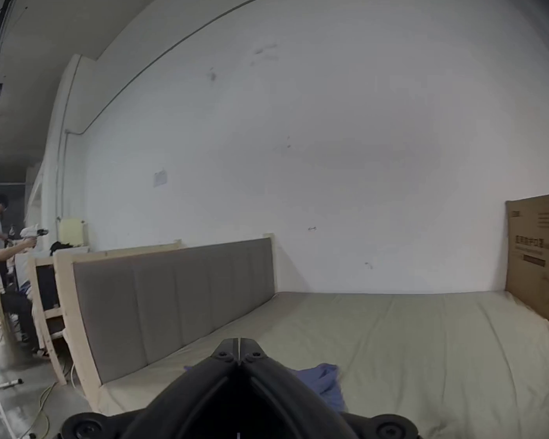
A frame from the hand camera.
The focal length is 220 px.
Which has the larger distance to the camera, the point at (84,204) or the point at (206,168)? The point at (84,204).
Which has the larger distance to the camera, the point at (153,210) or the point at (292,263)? The point at (153,210).
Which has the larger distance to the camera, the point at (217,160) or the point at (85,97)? The point at (85,97).
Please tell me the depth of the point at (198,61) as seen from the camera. 1.76m.
